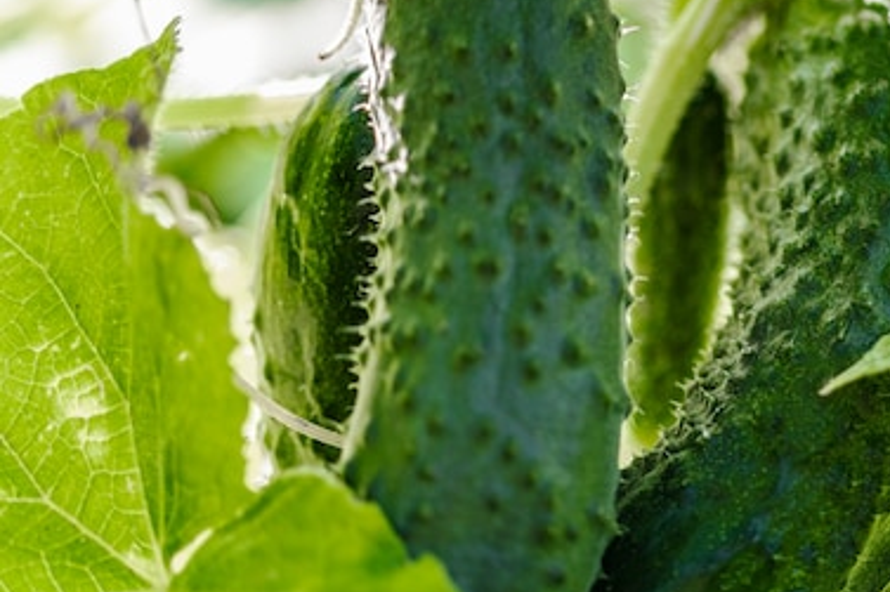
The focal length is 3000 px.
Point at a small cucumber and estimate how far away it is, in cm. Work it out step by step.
Location: (317, 265)
Edge pixels: (293, 463), (341, 71)
Span in the image = sqrt((341 - 293)**2 + (463 - 71)**2) = 395 px
Physical span ~ 5.1 cm
Depth = focal length * physical span / span in the image = 3000 * 5.1 / 395 = 38.7 cm
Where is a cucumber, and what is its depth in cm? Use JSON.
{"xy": [678, 229], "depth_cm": 43.8}
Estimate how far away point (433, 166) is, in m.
0.350
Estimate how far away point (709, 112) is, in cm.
43.7
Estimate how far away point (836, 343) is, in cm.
37.7
